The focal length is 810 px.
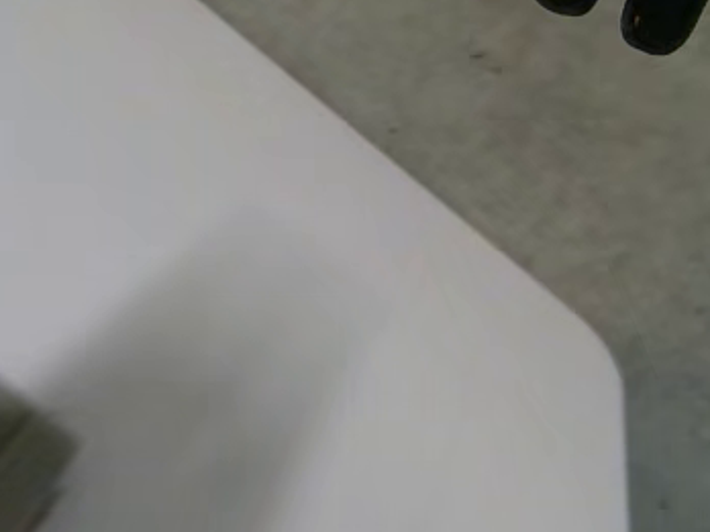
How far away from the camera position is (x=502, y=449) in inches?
18.34

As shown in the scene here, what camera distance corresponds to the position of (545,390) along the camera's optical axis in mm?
540

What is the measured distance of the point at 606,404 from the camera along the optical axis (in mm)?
580

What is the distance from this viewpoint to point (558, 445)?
506 mm

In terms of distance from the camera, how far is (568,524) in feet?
1.50

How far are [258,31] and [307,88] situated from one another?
0.06 m

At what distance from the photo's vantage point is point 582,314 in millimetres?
657

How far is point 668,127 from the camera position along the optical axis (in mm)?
570

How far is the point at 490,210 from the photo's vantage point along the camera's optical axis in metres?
0.64

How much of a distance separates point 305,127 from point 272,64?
0.06 m

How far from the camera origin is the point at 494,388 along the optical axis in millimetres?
502

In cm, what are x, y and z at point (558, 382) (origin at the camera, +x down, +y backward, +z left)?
(7.9, -55.9, -13.8)

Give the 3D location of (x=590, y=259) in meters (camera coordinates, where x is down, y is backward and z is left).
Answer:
(-0.005, -0.633, -0.183)

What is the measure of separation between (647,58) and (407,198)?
19.6 centimetres

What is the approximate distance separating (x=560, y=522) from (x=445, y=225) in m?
0.24

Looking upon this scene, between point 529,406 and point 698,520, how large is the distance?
0.32 m

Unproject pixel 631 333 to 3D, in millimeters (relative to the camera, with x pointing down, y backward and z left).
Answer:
(53, -654, -221)

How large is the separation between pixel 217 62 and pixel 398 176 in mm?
162
